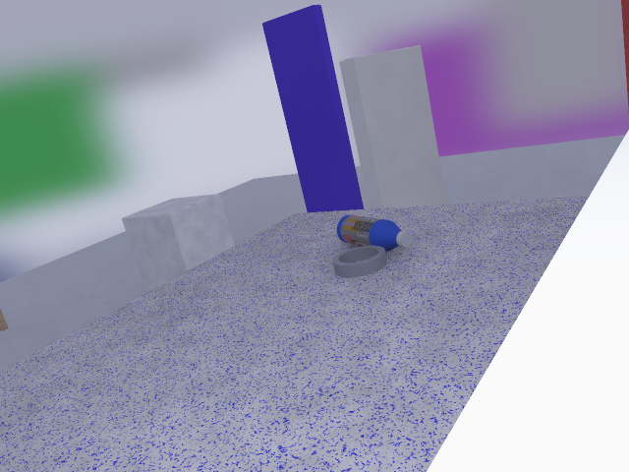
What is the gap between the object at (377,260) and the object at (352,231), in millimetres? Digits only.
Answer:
7
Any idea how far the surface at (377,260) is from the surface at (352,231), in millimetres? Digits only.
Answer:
150
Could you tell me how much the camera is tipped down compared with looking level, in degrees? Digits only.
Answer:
15
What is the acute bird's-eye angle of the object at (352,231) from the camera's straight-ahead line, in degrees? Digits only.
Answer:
29
